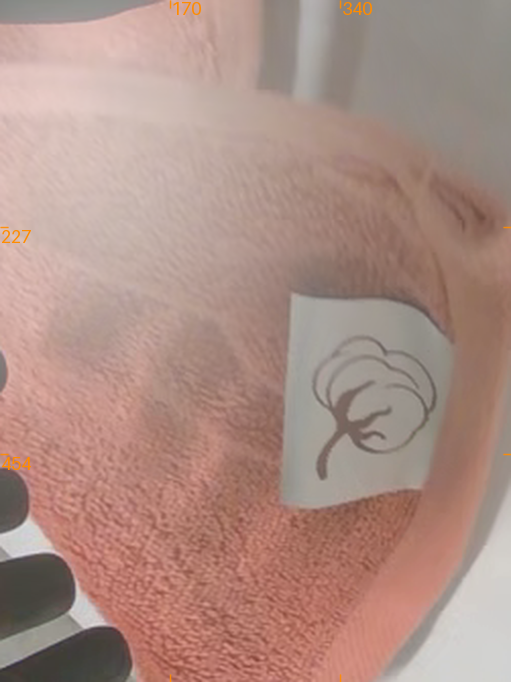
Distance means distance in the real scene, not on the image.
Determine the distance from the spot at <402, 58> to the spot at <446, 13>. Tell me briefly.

The distance is about 0.013 m.

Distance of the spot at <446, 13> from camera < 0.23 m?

yes

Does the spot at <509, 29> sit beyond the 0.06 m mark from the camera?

yes

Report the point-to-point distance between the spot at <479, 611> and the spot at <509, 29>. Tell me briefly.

The distance is about 0.148 m.

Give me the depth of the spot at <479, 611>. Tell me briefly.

Close to 0.211 m.

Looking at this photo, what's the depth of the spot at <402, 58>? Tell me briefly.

It's about 0.157 m away.

